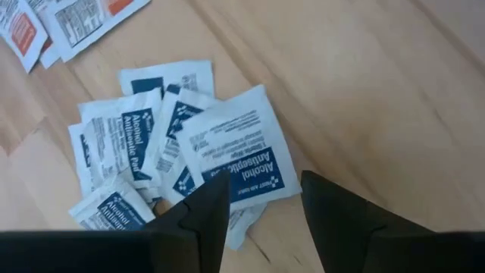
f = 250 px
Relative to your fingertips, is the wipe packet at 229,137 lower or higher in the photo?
higher

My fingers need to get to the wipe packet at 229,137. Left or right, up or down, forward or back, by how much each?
0.6 inches left / 0.6 inches up / 0.5 inches forward

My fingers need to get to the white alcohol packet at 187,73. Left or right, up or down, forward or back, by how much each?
1.5 inches left / 1.7 inches up / 1.2 inches forward

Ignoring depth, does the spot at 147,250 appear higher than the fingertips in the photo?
no

